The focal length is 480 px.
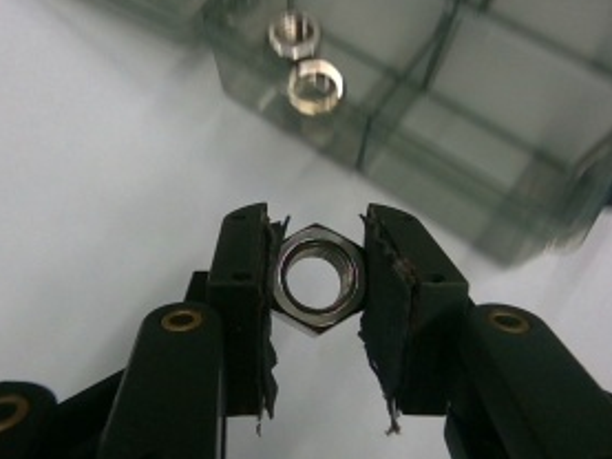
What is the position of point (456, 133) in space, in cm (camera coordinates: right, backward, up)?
(5.6, -18.4, 3.6)

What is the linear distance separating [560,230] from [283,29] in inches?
4.87

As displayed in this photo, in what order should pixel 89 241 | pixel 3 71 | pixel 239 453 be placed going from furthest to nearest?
1. pixel 3 71
2. pixel 89 241
3. pixel 239 453

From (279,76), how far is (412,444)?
0.121 metres

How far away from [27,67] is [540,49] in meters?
0.212

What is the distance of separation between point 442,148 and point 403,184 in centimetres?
3.4

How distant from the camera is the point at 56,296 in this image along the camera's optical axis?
16.0 centimetres

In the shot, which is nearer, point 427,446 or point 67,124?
point 427,446

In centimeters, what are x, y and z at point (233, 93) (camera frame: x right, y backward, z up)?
(-2.8, -18.3, 5.2)

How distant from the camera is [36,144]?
7.04 inches

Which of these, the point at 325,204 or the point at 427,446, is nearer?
the point at 427,446

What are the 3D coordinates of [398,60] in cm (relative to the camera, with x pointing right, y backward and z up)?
(3.5, -18.5, 6.4)

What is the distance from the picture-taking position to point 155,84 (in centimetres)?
18.9

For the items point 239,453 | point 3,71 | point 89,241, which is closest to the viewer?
point 239,453

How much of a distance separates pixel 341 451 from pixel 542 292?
8.5 cm

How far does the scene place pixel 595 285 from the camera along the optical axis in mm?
168

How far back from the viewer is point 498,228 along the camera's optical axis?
152 millimetres

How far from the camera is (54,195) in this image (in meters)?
0.172

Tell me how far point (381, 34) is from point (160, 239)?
0.364ft

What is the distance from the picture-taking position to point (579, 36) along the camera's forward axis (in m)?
0.190

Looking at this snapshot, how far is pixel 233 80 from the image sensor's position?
175 mm

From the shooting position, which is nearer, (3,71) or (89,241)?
(89,241)

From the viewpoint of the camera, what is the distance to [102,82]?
18.9 cm
